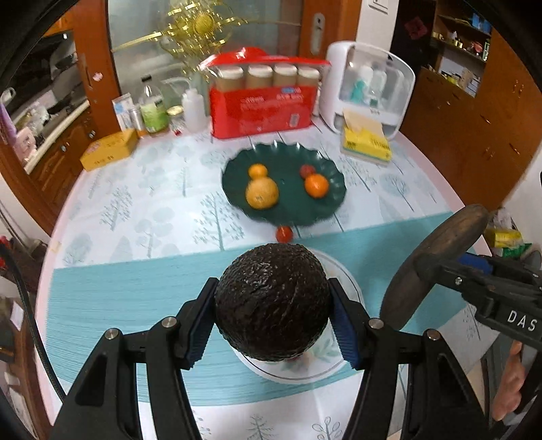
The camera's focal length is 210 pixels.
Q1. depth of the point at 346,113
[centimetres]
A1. 46.1

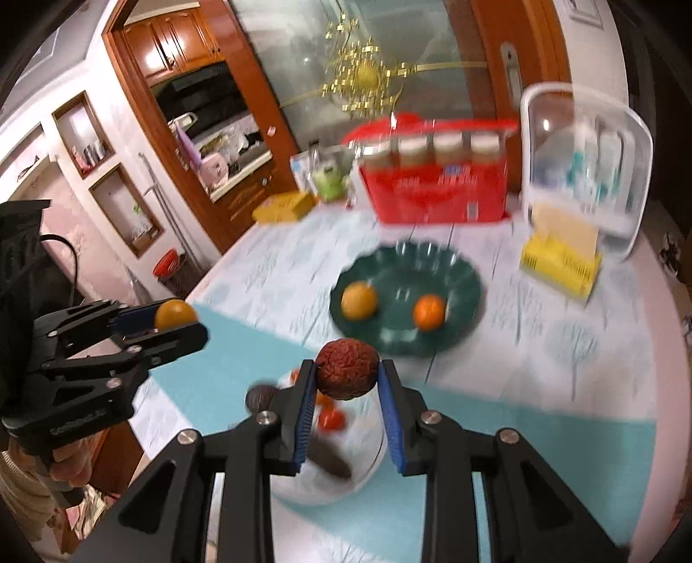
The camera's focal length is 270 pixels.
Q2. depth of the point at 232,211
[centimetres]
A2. 148.6

